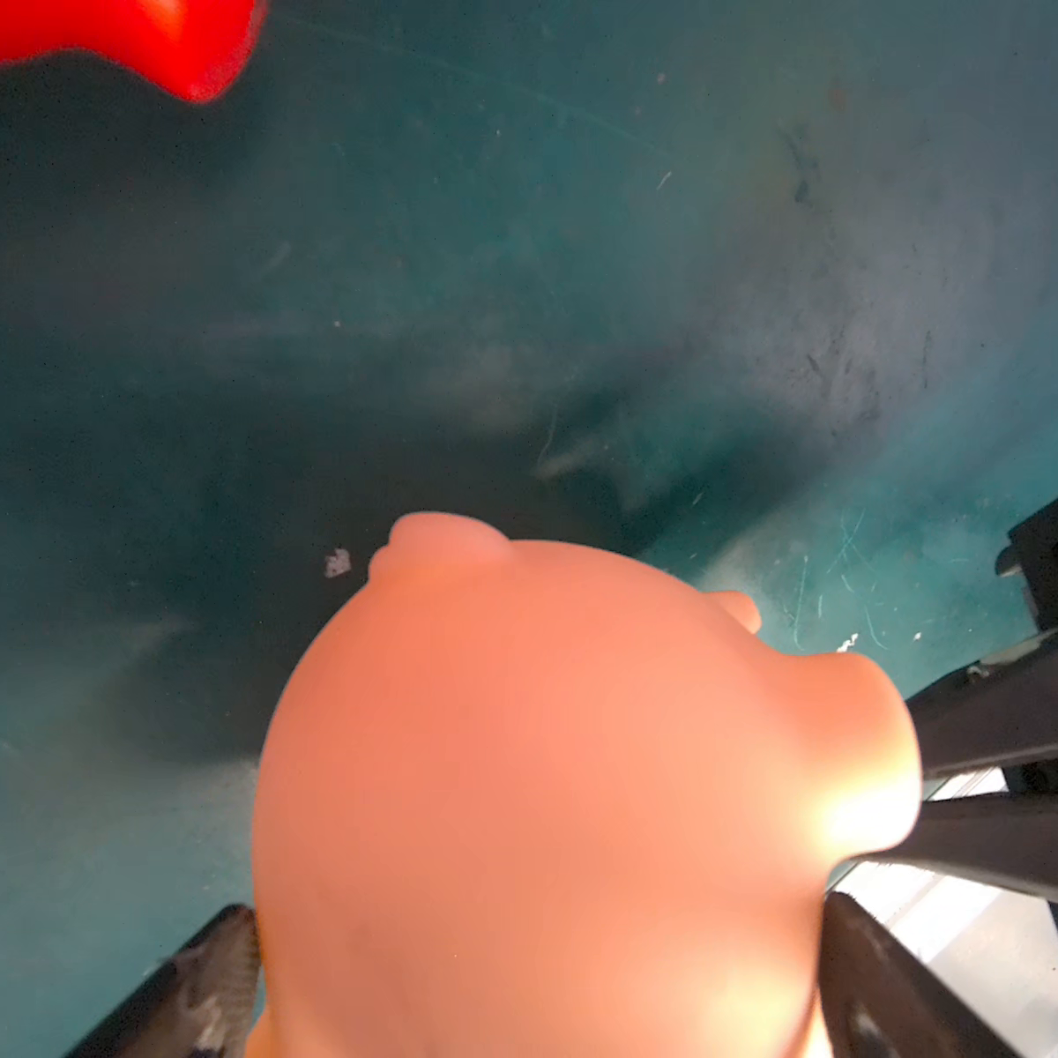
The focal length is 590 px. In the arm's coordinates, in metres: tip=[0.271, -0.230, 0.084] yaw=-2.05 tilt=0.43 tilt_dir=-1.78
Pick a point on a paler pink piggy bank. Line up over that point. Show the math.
Paler pink piggy bank: pixel (569, 795)
Spot straight below the gripper: (428, 663)
Offset right in the image ~ 0.000 m
Offset up in the image ~ 0.027 m, after correcting for the viewing angle (in raw pixels, the point is below the landing spot)
Image right, in the arm's axes = (cos(yaw), sin(yaw)) = (cos(-2.05), sin(-2.05)) = (-0.461, -0.887)
Image up, in the arm's axes = (-sin(yaw), cos(yaw)) = (0.887, -0.461)
Move = offset right * image right + offset up * image up = 0.000 * (-0.461, -0.887) + 0.027 * (0.887, -0.461) = (0.024, -0.012) m
New position = tip + move = (0.271, -0.230) + (0.024, -0.012) = (0.295, -0.242) m
Distance to move = sqrt(0.024**2 + (-0.012)**2) = 0.027 m
Lined up to begin with (within 0.02 m)? 0.027 >= 0.02, so no
